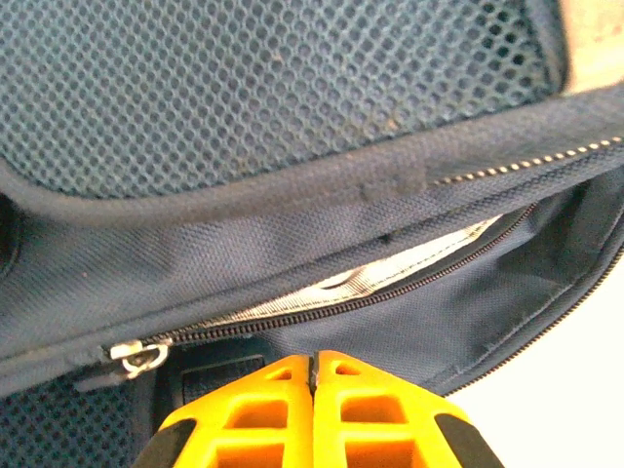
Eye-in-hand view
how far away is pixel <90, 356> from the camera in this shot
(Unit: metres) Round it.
approximately 0.09 metres

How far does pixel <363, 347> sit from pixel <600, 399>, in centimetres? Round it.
approximately 13 centimetres

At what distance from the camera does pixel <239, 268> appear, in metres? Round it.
approximately 0.09 metres

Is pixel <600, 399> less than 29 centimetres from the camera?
yes

